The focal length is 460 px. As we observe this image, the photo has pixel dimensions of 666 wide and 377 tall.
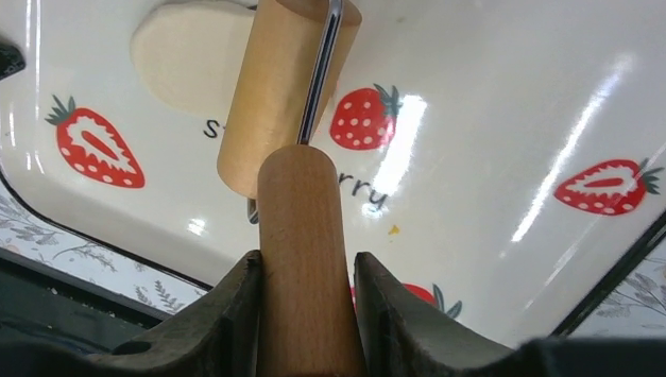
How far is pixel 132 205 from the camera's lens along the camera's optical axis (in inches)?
11.15

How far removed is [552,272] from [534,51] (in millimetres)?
118

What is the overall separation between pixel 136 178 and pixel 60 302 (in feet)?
0.48

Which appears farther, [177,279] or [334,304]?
[177,279]

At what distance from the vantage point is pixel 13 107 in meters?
0.27

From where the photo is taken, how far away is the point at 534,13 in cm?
19.4

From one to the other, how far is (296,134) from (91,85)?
13.4 cm

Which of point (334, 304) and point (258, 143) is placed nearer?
point (334, 304)

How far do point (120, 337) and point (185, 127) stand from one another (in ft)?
0.65

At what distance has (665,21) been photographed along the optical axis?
0.19m

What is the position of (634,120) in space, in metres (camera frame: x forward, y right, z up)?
(0.205, 0.131, 0.029)

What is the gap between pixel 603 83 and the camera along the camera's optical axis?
0.20 m

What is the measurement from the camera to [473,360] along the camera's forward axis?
0.06 metres

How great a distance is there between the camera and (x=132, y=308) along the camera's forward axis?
332mm

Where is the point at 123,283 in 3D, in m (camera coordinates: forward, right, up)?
(0.321, -0.150, -0.068)

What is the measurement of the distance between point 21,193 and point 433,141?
10.55 inches

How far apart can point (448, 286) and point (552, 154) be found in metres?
0.09

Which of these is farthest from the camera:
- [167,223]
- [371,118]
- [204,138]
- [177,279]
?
[177,279]

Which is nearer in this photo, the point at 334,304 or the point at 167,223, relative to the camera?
the point at 334,304

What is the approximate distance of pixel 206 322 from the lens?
0.283ft

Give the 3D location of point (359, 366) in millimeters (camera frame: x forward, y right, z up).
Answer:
(109, 6, -43)

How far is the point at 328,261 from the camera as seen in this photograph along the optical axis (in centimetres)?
12.8

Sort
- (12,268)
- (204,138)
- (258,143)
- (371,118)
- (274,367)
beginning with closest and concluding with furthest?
(274,367), (258,143), (371,118), (204,138), (12,268)
